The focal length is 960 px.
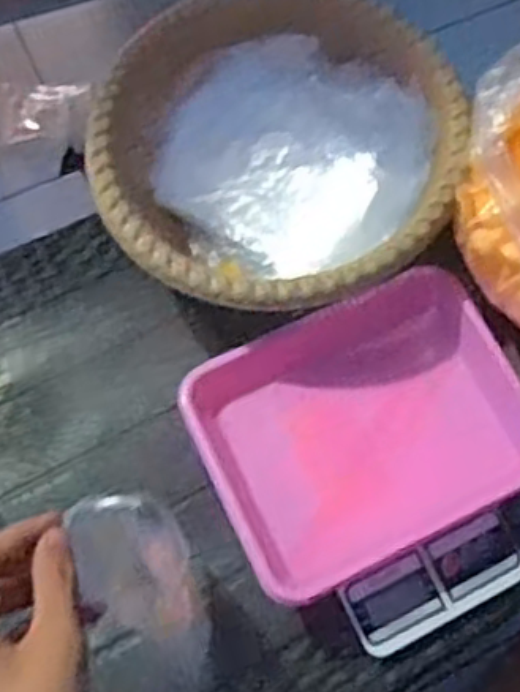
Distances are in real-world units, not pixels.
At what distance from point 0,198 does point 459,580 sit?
94.0cm

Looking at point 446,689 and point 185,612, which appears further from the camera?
point 446,689

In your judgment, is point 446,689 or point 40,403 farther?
point 446,689

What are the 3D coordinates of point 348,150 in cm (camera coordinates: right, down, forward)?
(7.2, -15.9, 77.0)

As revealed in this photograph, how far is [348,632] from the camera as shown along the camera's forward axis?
0.701m

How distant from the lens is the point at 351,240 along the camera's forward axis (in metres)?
0.759

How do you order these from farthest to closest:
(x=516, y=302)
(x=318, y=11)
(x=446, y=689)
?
1. (x=446, y=689)
2. (x=318, y=11)
3. (x=516, y=302)

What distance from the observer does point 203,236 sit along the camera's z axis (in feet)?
2.620

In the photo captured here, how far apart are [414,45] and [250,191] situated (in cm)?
17.7

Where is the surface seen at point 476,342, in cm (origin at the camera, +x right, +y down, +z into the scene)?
(16.1, -0.3, 70.5)

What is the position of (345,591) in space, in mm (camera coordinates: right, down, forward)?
(61, 172, 686)

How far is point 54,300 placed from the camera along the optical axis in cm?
82.0

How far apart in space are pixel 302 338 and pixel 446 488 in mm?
152

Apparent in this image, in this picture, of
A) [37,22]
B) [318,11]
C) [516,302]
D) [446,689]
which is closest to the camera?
[516,302]

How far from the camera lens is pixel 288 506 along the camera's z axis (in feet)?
2.268

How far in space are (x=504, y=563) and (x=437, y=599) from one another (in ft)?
0.188

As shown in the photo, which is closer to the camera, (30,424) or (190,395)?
(190,395)

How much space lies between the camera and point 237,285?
0.654 meters

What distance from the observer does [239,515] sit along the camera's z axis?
659mm

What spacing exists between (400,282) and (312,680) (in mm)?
292

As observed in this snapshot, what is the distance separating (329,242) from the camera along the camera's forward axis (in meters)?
0.762

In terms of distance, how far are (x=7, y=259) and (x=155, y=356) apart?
0.165m

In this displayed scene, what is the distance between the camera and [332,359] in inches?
28.20
